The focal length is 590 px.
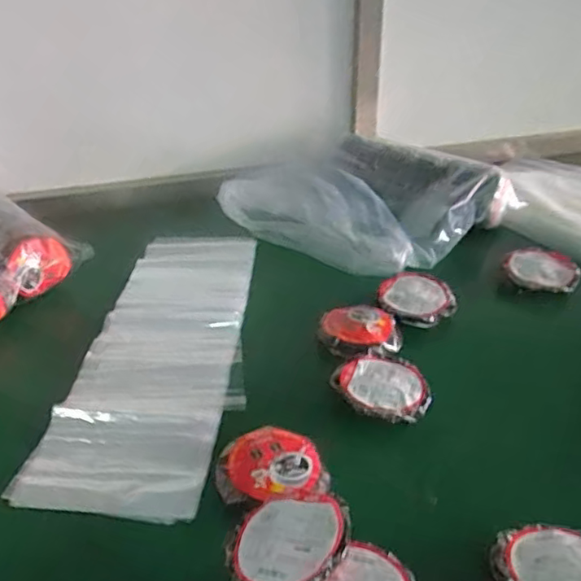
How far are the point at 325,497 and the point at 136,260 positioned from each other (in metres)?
0.913

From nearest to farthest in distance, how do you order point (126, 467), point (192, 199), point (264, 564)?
point (264, 564) → point (126, 467) → point (192, 199)

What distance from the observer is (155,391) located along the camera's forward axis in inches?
45.07

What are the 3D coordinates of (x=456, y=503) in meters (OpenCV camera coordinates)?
(0.302, 0.386, 1.079)

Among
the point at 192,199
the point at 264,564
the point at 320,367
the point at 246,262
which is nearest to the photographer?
the point at 264,564

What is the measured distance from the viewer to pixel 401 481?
1.085m

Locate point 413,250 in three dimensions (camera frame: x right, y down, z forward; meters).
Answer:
(0.303, -0.099, 1.468)

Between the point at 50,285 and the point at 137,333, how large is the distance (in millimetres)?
256

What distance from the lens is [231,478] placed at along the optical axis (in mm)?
922

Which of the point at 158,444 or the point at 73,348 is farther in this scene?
the point at 73,348

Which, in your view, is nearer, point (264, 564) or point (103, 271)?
point (264, 564)

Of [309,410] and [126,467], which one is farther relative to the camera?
[309,410]

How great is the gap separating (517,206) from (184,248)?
97.1 cm

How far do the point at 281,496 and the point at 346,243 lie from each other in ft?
2.631

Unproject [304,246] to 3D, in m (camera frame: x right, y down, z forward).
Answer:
(0.038, -0.117, 1.599)

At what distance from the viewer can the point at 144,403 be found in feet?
3.616

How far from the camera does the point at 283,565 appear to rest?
0.745 m

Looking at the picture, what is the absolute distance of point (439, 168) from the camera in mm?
1747

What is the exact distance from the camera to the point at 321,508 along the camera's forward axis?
0.799 m

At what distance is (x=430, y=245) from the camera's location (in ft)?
5.089

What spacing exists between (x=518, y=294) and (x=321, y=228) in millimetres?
523

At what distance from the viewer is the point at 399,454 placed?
1.121 metres

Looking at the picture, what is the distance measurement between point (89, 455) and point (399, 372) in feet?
1.933
